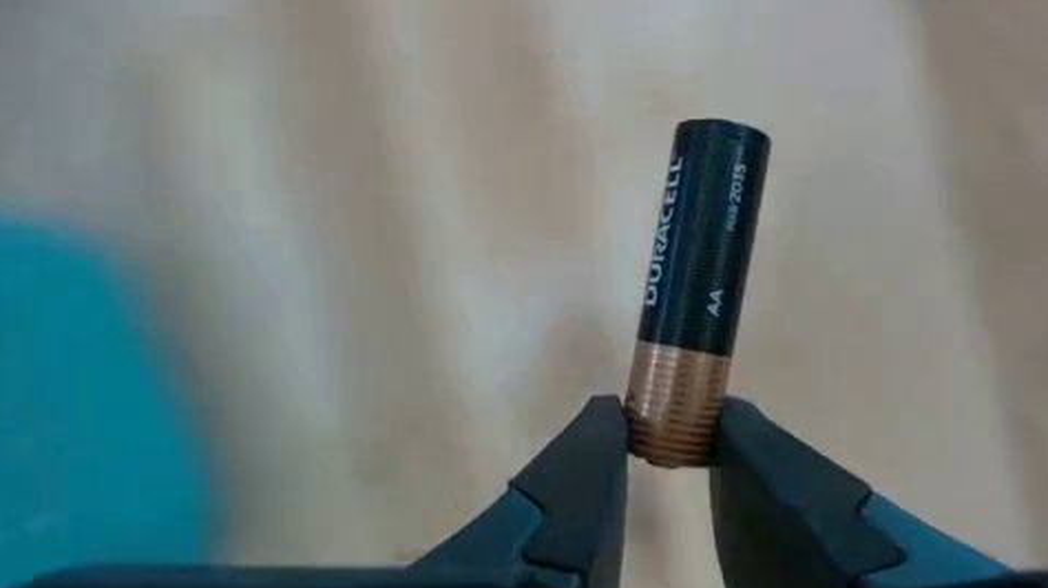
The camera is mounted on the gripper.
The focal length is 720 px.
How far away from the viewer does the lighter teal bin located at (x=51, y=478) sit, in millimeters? roughly 215 mm
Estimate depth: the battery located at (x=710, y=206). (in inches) roughly 3.8 in
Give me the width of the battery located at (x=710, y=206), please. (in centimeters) roughly 1.3 cm
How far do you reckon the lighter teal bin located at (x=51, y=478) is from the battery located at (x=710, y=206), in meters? roughly 0.227 m
